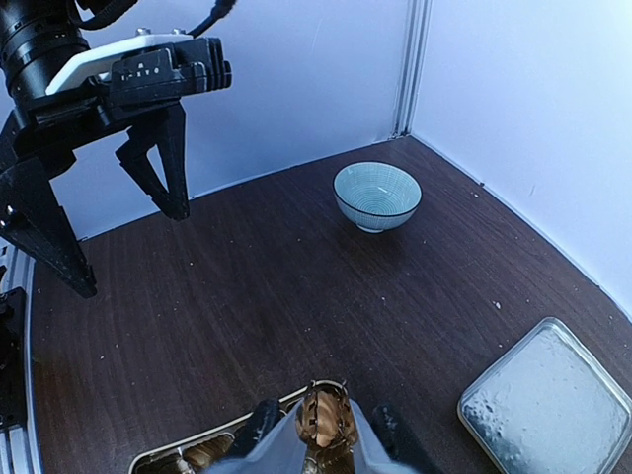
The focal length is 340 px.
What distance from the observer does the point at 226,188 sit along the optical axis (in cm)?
49.3

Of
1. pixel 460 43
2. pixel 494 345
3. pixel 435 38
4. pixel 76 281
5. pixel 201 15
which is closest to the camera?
pixel 76 281

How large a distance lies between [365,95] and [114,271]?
507 mm

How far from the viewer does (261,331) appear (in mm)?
328

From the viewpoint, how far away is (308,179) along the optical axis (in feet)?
1.69

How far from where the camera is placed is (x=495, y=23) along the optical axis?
0.40 meters

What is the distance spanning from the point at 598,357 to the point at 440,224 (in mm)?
288

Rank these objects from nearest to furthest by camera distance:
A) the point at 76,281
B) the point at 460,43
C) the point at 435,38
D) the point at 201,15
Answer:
the point at 76,281
the point at 201,15
the point at 460,43
the point at 435,38

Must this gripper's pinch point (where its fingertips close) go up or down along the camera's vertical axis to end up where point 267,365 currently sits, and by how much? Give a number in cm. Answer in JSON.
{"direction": "down", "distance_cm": 7.1}

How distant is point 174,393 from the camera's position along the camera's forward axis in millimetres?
273

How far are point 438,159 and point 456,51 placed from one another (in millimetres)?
202

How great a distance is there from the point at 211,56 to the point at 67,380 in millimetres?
350

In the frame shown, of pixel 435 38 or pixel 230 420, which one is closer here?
pixel 230 420

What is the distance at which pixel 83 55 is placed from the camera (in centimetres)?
11.2

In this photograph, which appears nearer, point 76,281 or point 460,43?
point 76,281

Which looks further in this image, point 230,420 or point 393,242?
point 393,242

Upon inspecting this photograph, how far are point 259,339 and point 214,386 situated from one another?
0.07 metres

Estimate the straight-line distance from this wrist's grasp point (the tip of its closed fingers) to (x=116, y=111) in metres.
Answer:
0.18

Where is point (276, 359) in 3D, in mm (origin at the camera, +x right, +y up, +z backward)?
(-42, -121, -307)

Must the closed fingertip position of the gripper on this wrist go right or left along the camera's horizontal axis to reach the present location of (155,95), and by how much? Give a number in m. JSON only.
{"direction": "left", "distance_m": 0.069}

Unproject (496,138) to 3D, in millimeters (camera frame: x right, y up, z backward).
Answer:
(293, 161, -494)

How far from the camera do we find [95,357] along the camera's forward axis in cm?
28.6

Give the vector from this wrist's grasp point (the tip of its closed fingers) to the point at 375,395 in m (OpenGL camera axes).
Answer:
(0.049, -0.094, -0.191)

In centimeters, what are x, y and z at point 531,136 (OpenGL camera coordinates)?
(32.5, 15.1, -43.2)

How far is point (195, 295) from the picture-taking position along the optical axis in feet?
1.16

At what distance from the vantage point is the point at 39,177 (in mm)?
110

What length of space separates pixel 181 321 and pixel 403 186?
1.048 ft
